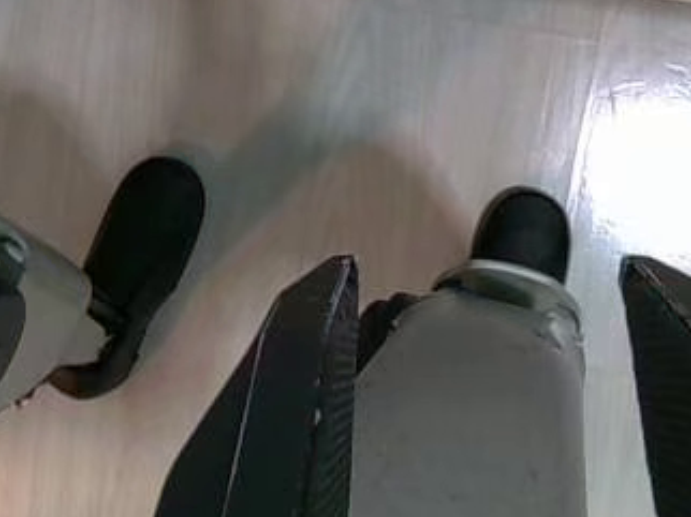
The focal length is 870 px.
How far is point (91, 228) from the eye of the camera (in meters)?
0.666

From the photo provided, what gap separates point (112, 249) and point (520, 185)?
295 mm

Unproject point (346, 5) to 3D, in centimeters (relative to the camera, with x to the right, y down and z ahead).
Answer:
(0.0, -18.0, 60.4)

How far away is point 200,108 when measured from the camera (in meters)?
0.636

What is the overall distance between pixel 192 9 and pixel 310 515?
59.3 centimetres

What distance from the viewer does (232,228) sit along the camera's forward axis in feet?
2.133

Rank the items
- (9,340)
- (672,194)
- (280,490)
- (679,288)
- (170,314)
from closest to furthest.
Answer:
1. (280,490)
2. (679,288)
3. (9,340)
4. (672,194)
5. (170,314)

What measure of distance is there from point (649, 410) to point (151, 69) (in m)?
0.585

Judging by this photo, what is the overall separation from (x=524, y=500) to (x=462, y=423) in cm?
2.6

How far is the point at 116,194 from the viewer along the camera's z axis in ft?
2.144

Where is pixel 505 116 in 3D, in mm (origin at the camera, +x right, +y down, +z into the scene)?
(113, -100, 602)

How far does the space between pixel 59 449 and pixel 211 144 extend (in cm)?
26.8

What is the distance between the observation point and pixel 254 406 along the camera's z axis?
0.084 metres

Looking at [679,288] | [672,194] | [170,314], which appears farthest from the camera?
[170,314]

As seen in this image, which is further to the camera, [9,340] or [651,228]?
[651,228]

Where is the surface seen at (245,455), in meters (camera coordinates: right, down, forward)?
(-0.009, 0.017, 0.079)

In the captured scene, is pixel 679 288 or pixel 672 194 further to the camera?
pixel 672 194

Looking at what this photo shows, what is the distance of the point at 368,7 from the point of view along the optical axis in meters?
0.601

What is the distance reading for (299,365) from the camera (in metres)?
0.088

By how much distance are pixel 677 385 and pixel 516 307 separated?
20.3 cm

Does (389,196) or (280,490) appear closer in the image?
(280,490)

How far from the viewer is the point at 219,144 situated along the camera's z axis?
640 millimetres

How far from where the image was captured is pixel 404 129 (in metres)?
0.615
